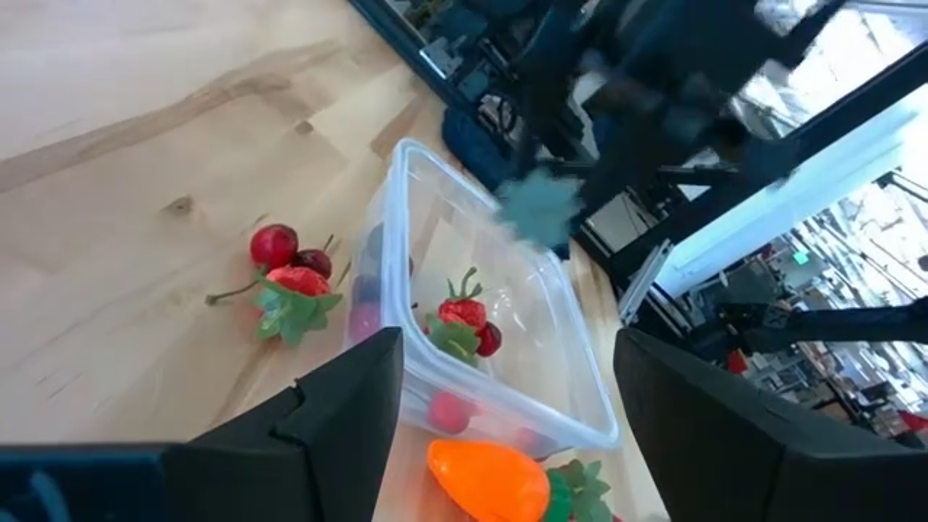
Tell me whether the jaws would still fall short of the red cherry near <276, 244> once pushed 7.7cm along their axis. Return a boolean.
True
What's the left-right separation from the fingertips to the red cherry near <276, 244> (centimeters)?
Something like 9.5cm left.
